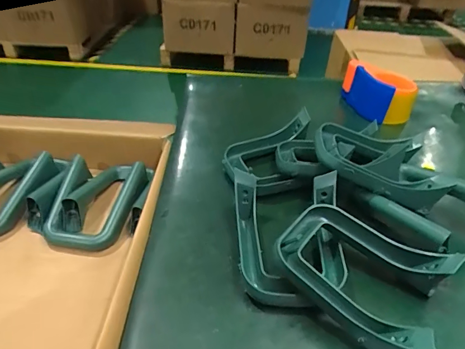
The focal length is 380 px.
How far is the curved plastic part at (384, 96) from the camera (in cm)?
72.0
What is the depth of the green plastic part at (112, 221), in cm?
56.9
